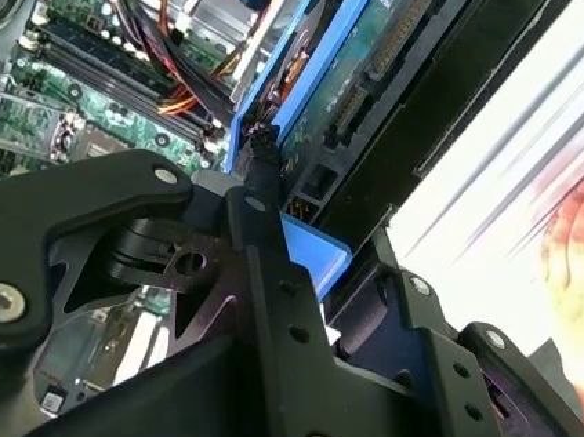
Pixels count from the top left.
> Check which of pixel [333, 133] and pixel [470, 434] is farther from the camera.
Pixel [333, 133]
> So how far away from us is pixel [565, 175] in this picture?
About 458 mm
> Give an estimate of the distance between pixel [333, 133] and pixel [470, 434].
About 71 mm
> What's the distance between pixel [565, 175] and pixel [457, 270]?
About 120 mm
